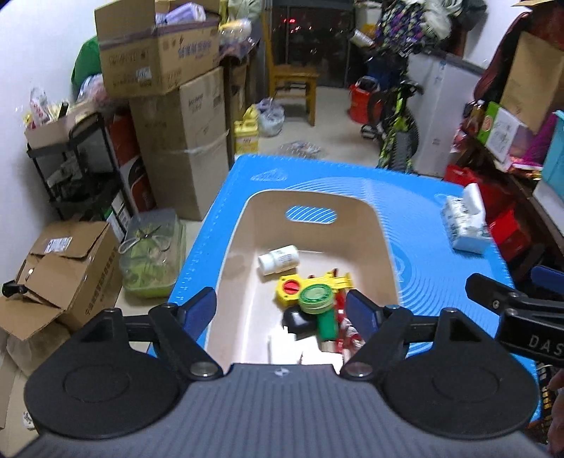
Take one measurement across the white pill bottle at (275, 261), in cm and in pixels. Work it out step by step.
Real span ≈ 6.8 cm
Edge pixels: (258, 267), (298, 255)
Span in the image = √((298 - 258)² + (267 - 255)²) = 42 px
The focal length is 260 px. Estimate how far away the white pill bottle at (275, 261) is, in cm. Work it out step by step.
Depth = focal length · real span / span in the image = 260 · 6.8 / 42 = 42.1 cm
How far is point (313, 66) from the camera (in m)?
2.746
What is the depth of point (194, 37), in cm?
72.7
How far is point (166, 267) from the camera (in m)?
0.842
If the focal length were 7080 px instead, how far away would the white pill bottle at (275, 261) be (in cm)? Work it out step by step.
Depth = focal length · real span / span in the image = 7080 · 6.8 / 42 = 1146.3 cm
